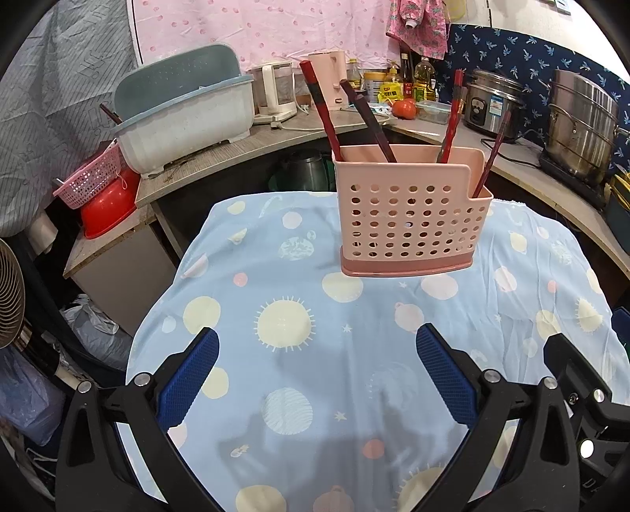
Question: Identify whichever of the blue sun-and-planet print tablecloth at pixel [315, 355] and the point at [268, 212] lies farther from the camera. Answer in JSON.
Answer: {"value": "point at [268, 212]"}

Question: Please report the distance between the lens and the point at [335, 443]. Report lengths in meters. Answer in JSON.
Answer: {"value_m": 0.166}

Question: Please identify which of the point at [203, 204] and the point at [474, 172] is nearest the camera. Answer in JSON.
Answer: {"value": "point at [474, 172]"}

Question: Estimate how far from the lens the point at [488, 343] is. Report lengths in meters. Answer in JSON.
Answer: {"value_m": 0.207}

